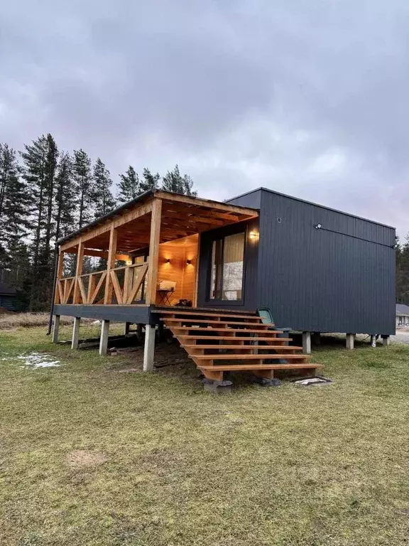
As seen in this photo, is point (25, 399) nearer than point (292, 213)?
Yes

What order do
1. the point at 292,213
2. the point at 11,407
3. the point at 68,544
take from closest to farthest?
1. the point at 68,544
2. the point at 11,407
3. the point at 292,213

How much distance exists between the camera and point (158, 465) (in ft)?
8.00

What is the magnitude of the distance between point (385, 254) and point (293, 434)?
812 centimetres

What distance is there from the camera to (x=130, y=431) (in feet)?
10.1

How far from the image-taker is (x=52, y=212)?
23406 mm

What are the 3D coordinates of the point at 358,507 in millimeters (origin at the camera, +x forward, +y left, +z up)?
(1954, -850, -1291)

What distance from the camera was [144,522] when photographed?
1.78 m

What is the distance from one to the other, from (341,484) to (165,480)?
3.61 feet

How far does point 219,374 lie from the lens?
4395mm

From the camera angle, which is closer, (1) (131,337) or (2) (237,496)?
(2) (237,496)

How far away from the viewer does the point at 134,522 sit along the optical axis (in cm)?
179

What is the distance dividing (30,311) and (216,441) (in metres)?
20.7

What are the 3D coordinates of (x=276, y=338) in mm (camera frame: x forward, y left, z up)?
(5918, -1201, -1094)

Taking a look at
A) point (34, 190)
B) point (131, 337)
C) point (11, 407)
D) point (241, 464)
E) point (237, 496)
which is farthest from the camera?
point (34, 190)

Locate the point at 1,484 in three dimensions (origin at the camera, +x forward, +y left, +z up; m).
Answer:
(2.15, 1.23, -1.28)

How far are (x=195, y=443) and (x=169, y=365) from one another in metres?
3.41

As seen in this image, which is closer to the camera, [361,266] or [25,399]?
[25,399]

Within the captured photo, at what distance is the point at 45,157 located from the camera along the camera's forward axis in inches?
919

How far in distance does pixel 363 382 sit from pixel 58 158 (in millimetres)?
23960

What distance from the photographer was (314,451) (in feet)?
8.84

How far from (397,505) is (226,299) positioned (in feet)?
20.1

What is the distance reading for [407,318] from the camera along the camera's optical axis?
34.7 meters
